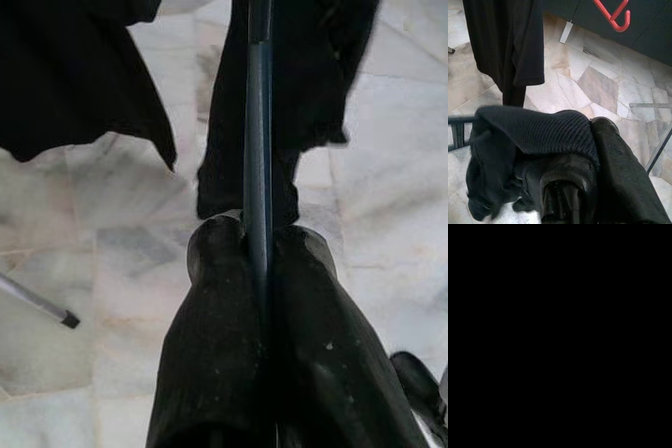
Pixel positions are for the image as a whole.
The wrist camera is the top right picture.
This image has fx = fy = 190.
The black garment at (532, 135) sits 70 millimeters from the camera.
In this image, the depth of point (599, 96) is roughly 1137 millimeters.
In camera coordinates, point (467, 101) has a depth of 864 millimeters.
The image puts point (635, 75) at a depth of 1348 millimeters.
